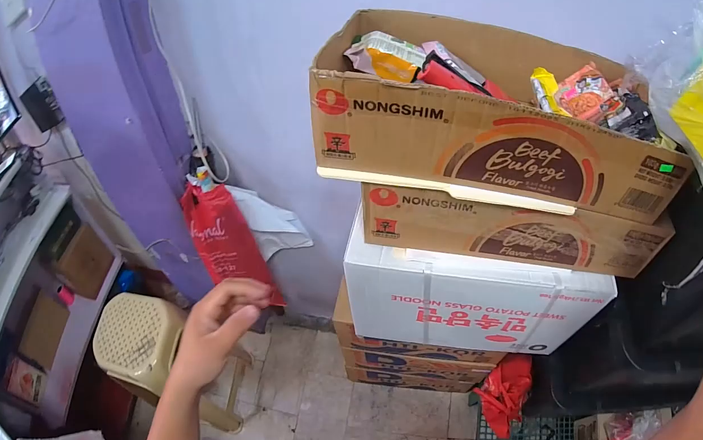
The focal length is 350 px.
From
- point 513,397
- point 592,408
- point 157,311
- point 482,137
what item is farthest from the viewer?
point 157,311

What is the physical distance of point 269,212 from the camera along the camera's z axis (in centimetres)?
98.2

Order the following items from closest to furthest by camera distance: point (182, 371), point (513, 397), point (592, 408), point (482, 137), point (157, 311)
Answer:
point (182, 371), point (482, 137), point (592, 408), point (513, 397), point (157, 311)

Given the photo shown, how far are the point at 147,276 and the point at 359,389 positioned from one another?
1133 millimetres

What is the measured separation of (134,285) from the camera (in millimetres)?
1320

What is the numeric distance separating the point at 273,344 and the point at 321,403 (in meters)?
0.345

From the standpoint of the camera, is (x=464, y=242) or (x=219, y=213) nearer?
(x=464, y=242)

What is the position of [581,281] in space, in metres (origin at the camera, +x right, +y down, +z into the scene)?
(0.402, 0.102, 0.509)

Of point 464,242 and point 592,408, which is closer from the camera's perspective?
point 464,242

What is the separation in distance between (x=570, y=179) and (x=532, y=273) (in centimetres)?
21.0

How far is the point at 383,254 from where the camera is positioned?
57.6cm

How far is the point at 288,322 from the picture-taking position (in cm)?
150.3

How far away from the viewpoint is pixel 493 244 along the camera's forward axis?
1.716 feet

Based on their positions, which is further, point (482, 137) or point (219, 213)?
point (219, 213)

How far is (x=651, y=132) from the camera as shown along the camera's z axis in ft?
0.999

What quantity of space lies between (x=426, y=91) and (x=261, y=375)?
1.392 m

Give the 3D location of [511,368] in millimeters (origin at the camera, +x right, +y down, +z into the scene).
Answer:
(484, 453, 914)

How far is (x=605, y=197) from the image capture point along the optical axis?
0.388 m

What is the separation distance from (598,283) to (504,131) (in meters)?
0.371

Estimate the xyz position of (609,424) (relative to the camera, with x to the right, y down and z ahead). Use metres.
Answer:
(0.812, 0.648, 0.741)

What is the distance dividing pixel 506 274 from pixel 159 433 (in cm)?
55.5

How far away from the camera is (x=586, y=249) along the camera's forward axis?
1.559 ft

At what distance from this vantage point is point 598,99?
437mm
